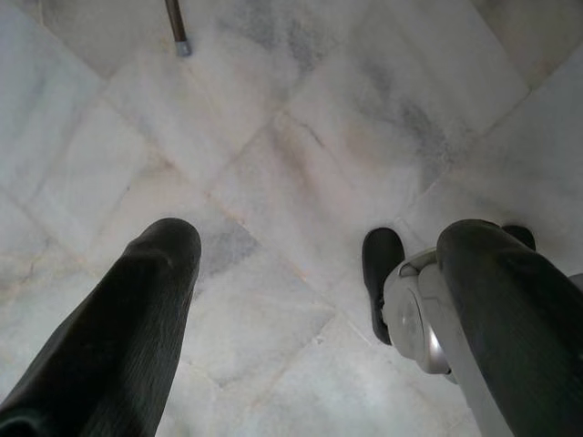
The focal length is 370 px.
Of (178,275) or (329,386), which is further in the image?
(329,386)

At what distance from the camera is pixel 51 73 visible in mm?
641

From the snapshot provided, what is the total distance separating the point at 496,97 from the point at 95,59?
66.9 centimetres

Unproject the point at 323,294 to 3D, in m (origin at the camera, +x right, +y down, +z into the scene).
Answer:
(0.047, 0.126, 0.613)

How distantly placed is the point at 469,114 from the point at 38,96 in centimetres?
73.1

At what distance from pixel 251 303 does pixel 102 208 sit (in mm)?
307

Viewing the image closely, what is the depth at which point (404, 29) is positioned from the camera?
0.59 metres

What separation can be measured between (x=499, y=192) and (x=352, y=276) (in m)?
0.27

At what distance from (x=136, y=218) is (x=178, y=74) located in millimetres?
255

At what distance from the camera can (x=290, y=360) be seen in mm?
620

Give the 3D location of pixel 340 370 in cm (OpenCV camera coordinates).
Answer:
(7.4, 25.2, 61.4)

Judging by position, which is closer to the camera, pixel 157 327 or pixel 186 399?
pixel 157 327

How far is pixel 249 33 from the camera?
0.61 m

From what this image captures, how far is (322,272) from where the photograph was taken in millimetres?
612

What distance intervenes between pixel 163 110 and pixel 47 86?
216 millimetres

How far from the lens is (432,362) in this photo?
0.869ft

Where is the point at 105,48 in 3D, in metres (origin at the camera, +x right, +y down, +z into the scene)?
(-0.328, -0.292, 0.632)

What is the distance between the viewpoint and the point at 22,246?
65.7 centimetres

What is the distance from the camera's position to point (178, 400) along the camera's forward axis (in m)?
0.64

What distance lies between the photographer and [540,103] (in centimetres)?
57.6
